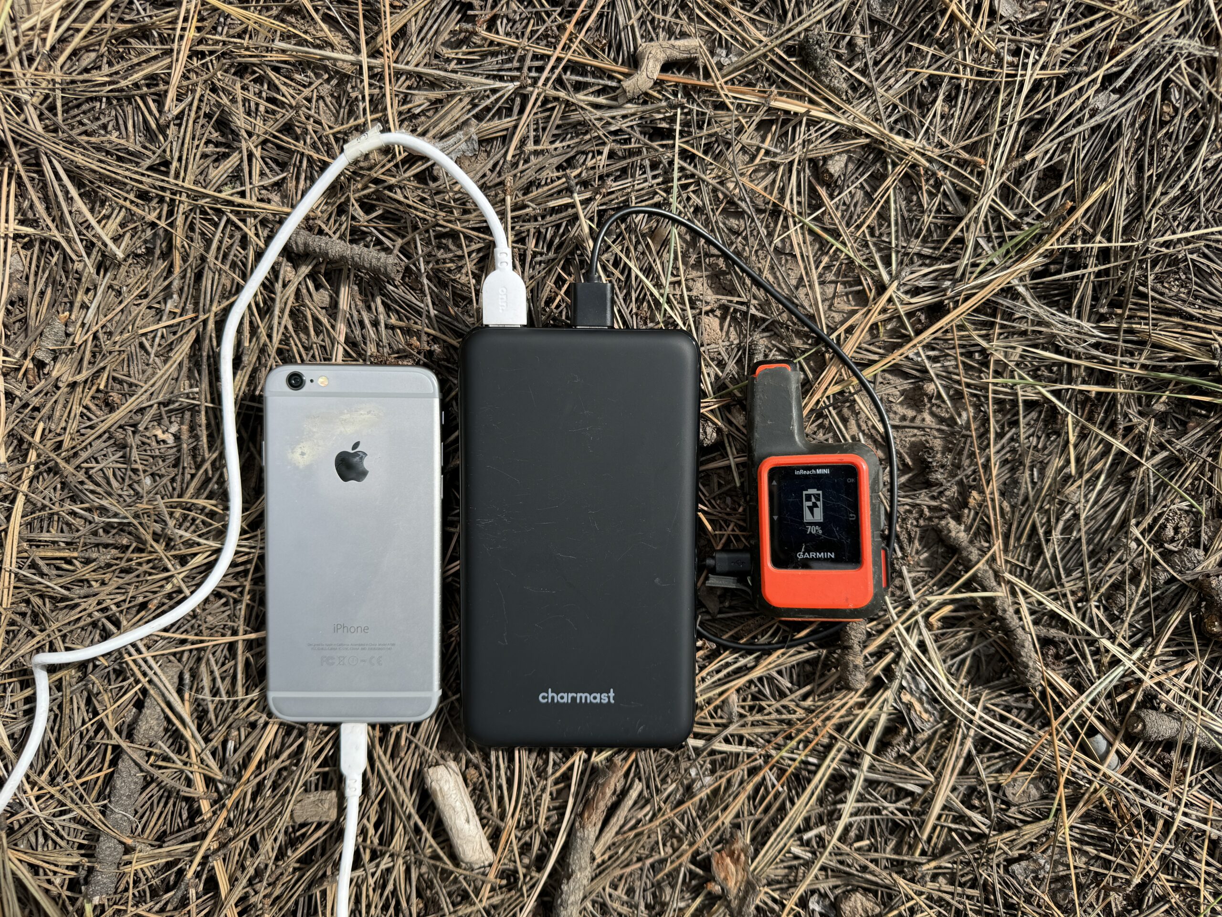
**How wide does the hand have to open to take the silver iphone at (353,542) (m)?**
0.067

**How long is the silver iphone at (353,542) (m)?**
0.138

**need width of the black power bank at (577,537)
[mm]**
88

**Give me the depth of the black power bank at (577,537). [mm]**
299

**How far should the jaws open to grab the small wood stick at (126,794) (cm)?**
1.1

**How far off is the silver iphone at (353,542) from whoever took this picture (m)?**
0.309

